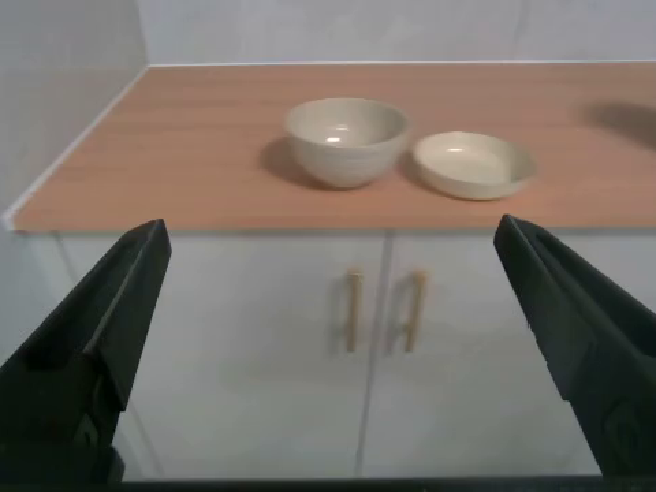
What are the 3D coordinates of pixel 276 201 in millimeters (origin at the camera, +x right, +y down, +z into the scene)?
(-58, -51, 504)

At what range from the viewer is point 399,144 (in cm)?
49.7

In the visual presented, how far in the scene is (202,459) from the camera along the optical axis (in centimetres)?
83.7

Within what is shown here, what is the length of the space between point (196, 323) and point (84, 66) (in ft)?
1.292

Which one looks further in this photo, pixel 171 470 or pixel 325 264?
pixel 171 470

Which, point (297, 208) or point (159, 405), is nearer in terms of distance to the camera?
point (297, 208)

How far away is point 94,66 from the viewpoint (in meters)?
0.632

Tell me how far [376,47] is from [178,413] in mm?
796

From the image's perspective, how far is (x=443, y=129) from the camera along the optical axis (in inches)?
27.38

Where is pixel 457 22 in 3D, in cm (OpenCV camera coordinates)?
(25.6, -44.4, 89.2)

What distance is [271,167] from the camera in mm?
578

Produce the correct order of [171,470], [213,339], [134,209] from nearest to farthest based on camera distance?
[134,209]
[213,339]
[171,470]

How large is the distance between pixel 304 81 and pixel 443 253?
0.494 meters

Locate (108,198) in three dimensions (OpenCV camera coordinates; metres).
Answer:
(-0.251, -0.054, 0.493)

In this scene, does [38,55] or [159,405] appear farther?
[159,405]

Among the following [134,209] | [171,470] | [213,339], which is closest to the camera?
[134,209]

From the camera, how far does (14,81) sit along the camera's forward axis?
0.465 m

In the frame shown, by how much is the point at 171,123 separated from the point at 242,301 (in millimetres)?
318

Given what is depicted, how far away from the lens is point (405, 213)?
1.617 ft

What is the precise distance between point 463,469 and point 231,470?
45.2 centimetres

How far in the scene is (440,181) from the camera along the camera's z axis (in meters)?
0.527

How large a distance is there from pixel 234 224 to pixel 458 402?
47.4 centimetres

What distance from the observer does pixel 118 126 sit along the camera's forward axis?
0.658m
